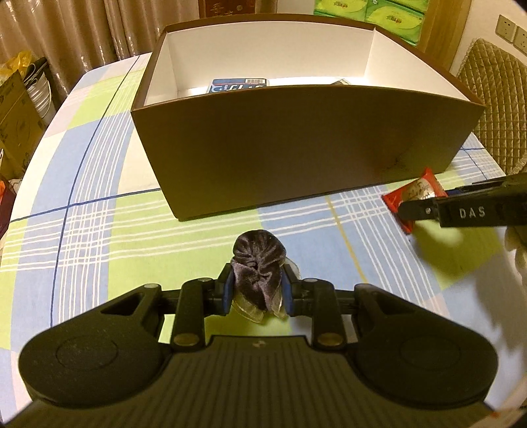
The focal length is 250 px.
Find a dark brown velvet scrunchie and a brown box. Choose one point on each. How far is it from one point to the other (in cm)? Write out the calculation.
Dark brown velvet scrunchie: pixel (257, 262), depth ≈ 15.1 cm
Brown box: pixel (300, 137), depth ≈ 17.0 cm
Difference across the image ≈ 9.0 cm
Depth difference = 17.0 − 15.1 = 1.9 cm
Total distance = √(difference across the image² + depth difference²) = √(9.0² + 1.9²) = 9.2 cm
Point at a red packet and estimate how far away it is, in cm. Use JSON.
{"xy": [425, 188], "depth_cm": 19.2}
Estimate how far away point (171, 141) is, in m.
0.147
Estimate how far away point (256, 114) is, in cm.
14.5
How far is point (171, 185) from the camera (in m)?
0.183
